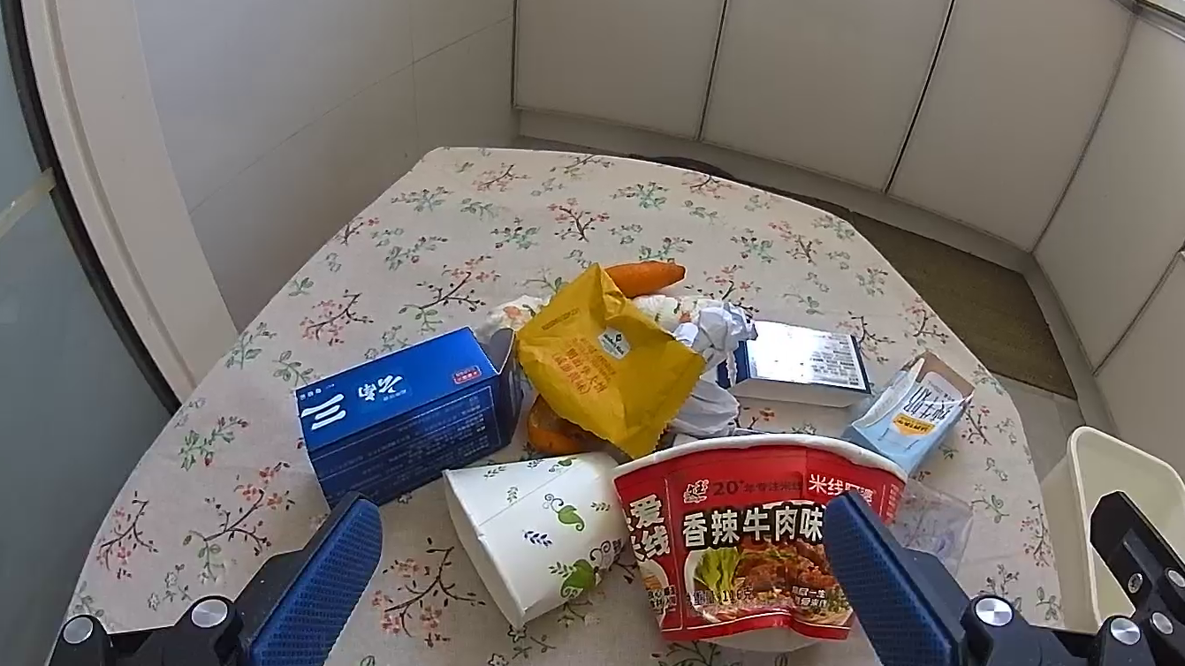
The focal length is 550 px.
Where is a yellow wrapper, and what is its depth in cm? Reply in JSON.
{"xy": [605, 363], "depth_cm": 29.5}
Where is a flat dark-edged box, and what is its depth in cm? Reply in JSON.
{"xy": [796, 363], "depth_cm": 34.9}
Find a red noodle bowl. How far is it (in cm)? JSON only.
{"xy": [751, 540], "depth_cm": 21.1}
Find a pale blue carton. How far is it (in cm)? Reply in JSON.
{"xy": [911, 411], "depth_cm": 32.3}
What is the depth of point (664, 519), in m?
0.237
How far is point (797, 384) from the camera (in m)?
0.339
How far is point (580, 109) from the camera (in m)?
1.045
